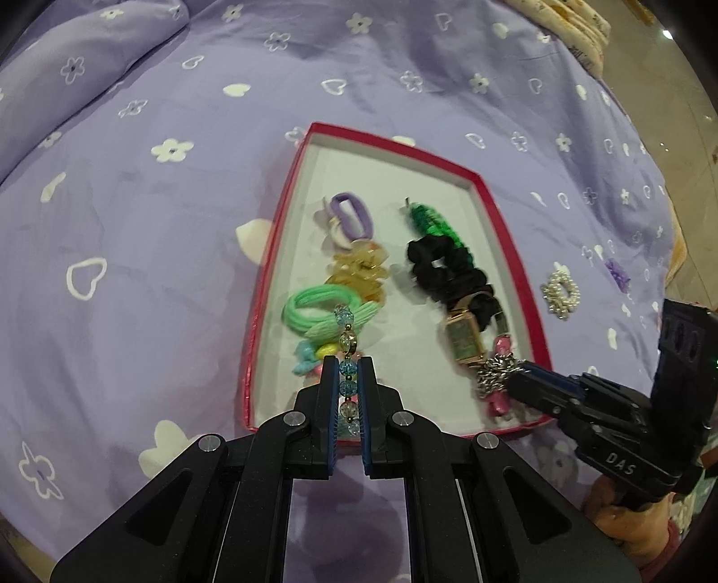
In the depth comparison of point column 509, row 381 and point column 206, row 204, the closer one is point column 509, row 381.
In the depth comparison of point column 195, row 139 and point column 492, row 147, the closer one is point column 195, row 139.
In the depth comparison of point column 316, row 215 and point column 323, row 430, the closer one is point column 323, row 430.
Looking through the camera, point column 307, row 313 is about 0.169 m away.
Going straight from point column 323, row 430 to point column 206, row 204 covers 0.188 m.
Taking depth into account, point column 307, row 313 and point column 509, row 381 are 0.140 m apart.
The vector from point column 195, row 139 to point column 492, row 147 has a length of 0.440 m.
